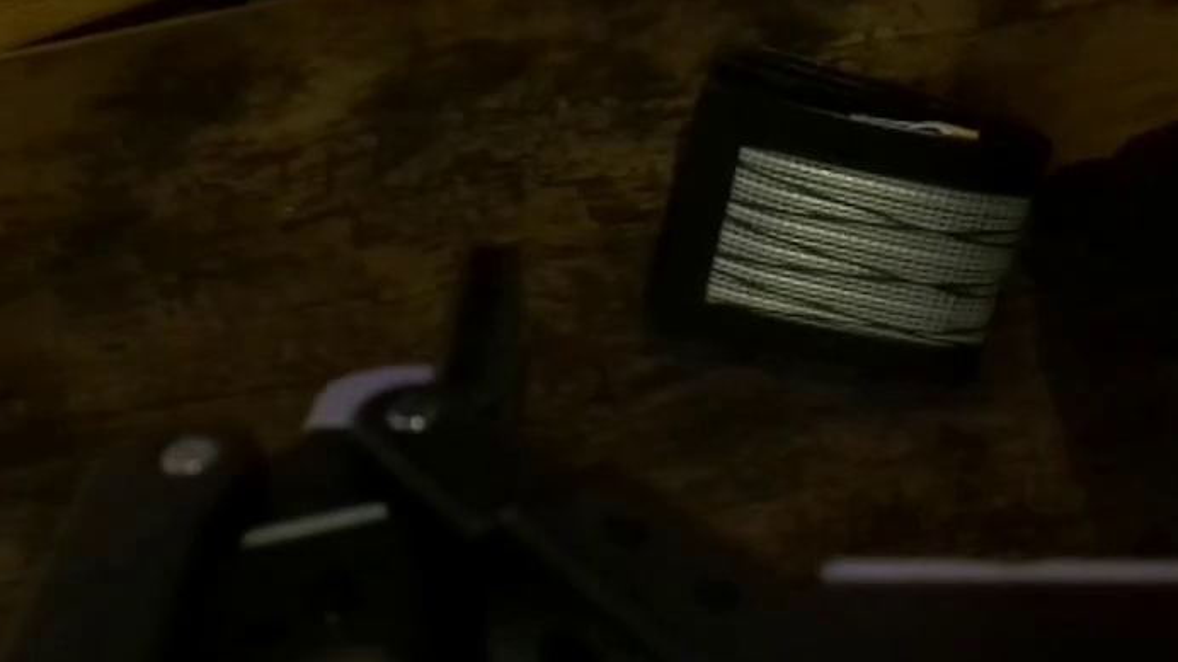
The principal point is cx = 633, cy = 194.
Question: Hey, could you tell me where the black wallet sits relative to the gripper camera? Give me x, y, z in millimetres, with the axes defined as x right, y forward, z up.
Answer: (72, 404, -13)

